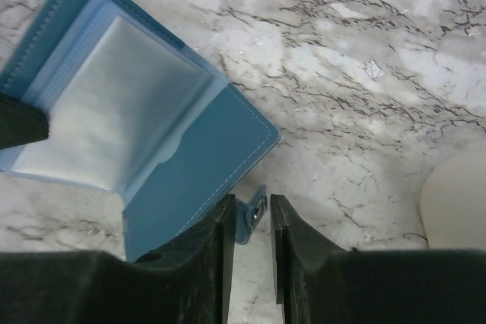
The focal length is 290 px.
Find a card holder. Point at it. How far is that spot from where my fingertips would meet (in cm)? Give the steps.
Where the fingertips would meet: at (253, 200), depth ≈ 14.9 cm
Card holder: at (188, 182), depth ≈ 14.6 cm
Forward = object depth - fingertip depth = 14.6 - 14.9 = -0.3 cm
Right of the fingertips ≈ -3.2 cm
Down from the fingertips ≈ -0.9 cm
Straight-line distance = sqrt(forward^2 + right^2 + down^2) = sqrt((-0.3)^2 + (-3.2)^2 + (-0.9)^2) = 3.3 cm
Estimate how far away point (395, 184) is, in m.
0.176
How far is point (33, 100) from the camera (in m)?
0.123
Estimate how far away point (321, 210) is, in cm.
18.4
